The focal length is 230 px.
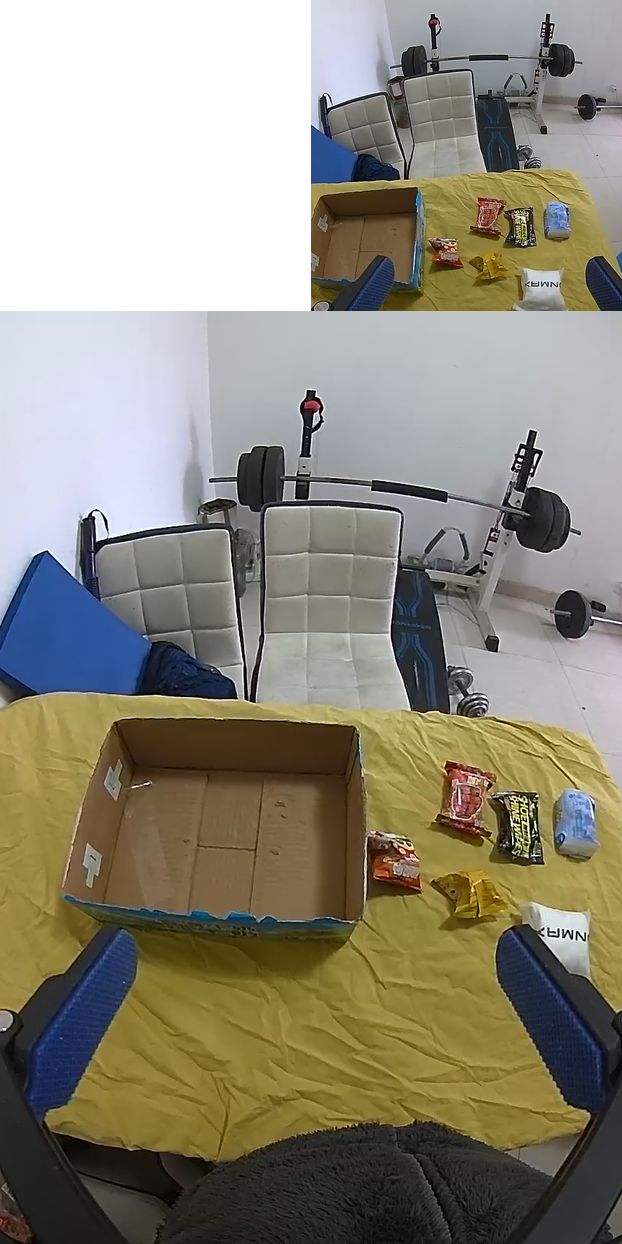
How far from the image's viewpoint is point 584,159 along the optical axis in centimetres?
179.4

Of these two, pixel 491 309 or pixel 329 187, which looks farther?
pixel 329 187

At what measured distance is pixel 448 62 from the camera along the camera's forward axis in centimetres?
207.7

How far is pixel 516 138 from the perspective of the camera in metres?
2.039

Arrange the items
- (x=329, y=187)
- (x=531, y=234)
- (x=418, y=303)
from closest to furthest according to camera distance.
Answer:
(x=418, y=303) → (x=531, y=234) → (x=329, y=187)

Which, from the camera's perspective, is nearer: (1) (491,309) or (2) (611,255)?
(1) (491,309)

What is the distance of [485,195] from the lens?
0.674 meters

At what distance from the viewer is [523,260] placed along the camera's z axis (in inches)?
20.28

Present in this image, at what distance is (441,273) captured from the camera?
1.669 feet

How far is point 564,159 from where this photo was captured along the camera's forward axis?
180.4 cm

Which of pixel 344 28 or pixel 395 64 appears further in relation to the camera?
pixel 395 64

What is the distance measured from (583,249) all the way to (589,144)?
5.587 ft

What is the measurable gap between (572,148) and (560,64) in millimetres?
755

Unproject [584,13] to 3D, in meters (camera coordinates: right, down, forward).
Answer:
(1.078, -1.455, 1.716)

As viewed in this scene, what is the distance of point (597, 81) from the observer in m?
2.232

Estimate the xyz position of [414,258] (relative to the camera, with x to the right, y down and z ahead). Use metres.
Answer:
(-0.112, 0.209, 0.434)

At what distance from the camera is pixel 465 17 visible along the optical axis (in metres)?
1.866

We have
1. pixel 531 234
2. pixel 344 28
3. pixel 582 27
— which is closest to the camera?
pixel 531 234

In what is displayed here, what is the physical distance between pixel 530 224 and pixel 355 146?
103.2cm

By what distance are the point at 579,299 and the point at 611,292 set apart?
19.03 inches

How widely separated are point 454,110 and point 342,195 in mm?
858

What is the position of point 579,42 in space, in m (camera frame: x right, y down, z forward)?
(1.092, -1.201, 1.947)

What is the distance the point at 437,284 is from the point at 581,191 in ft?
1.688
